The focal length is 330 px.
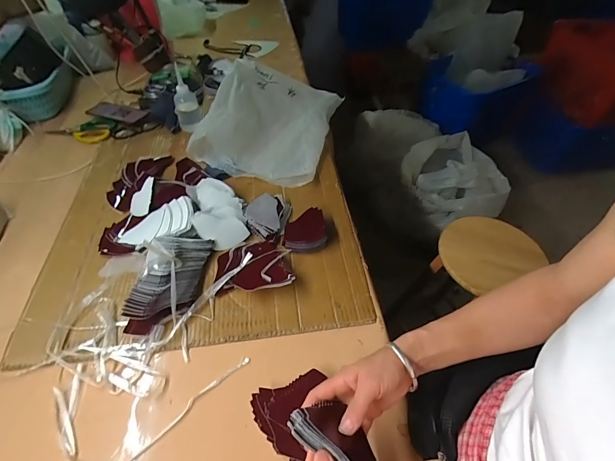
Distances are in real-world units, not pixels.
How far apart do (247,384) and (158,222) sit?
1.184ft

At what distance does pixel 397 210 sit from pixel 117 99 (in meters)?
1.221

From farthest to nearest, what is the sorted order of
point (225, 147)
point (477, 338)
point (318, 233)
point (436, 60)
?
point (436, 60), point (225, 147), point (318, 233), point (477, 338)

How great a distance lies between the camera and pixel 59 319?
55.3 centimetres

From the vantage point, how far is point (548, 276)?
36.9cm

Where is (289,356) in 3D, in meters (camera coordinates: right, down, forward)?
(-0.029, 0.201, 0.524)

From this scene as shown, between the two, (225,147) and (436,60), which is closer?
(225,147)

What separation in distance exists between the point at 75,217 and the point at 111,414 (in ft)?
1.466

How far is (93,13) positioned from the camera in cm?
90.2

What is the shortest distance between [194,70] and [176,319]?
87.2 cm

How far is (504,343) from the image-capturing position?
39.3cm

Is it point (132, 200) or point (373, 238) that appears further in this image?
point (373, 238)

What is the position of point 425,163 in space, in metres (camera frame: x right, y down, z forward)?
(0.622, -0.354, 1.722)

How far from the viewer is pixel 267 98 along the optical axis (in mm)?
949

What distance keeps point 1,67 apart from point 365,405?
121.7cm

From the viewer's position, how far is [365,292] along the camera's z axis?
0.594 m

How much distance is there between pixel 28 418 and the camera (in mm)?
472

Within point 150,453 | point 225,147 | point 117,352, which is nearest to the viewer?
point 150,453

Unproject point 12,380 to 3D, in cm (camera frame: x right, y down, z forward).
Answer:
(-44.9, 22.8, 49.8)

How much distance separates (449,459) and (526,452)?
10.7 cm

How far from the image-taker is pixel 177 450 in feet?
1.457

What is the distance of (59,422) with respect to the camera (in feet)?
1.501

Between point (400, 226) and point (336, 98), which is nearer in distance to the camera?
point (336, 98)
